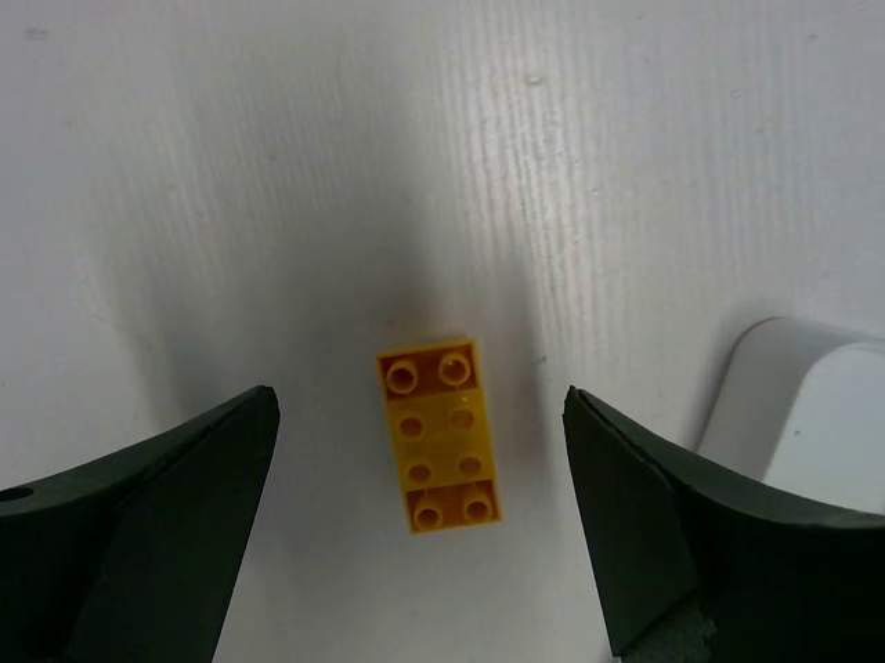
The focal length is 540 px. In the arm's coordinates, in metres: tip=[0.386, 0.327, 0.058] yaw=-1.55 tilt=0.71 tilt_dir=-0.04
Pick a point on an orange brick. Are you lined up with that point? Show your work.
Orange brick: pixel (437, 431)
Going straight down, the gripper lands at: (419, 382)
Gap right in the image ≈ 0.006 m
Gap up in the image ≈ -0.016 m
Image right, in the arm's axes = (cos(yaw), sin(yaw)) = (cos(-1.55), sin(-1.55)) = (0.021, -1.000)
Image up, in the arm's axes = (-sin(yaw), cos(yaw)) = (1.000, 0.021)
Move = gap right * image right + gap up * image up = 0.006 * (0.021, -1.000) + (-0.016) * (1.000, 0.021) = (-0.016, -0.006) m
New position = tip + move = (0.386, 0.327) + (-0.016, -0.006) = (0.370, 0.321) m
Distance to move = sqrt((-0.016)^2 + (-0.006)^2) = 0.017 m
Lined up (within 0.02 m)? 0.017 < 0.02, so yes
